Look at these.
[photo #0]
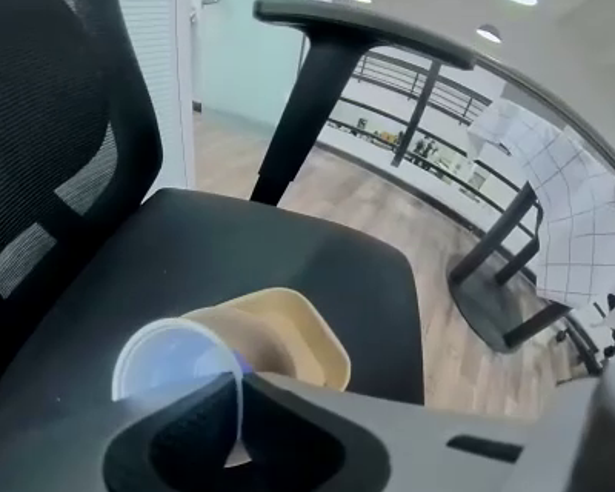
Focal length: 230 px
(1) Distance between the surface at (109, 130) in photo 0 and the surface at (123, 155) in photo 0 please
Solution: About 4.8 cm
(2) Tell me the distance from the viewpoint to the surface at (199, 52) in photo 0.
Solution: About 155.0 cm
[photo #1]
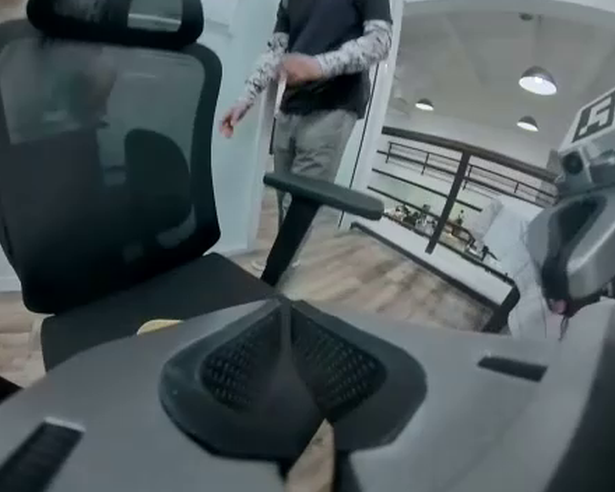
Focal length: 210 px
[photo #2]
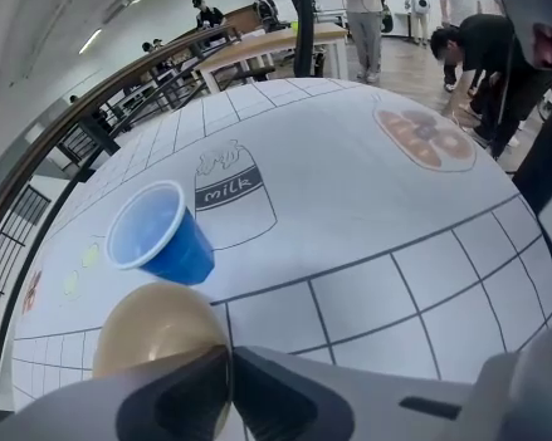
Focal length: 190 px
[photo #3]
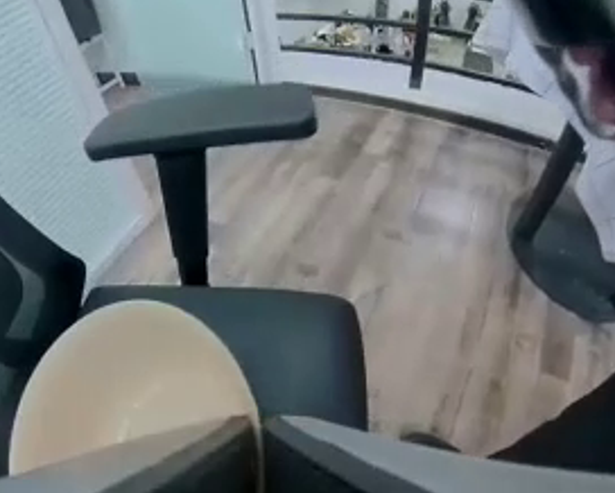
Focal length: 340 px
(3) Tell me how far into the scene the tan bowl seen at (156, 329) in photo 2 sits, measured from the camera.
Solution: About 10.8 cm
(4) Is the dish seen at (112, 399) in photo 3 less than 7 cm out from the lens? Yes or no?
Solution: No
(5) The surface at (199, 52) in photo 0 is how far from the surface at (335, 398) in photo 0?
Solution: About 243.7 cm
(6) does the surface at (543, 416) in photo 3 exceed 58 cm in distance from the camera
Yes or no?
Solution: Yes
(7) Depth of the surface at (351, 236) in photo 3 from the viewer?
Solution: About 115.2 cm
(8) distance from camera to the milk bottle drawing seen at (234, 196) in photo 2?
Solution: About 20.8 cm
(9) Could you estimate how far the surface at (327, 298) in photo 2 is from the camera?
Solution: About 12.7 cm
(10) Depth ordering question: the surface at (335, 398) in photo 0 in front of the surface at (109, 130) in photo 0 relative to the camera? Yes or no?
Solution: Yes
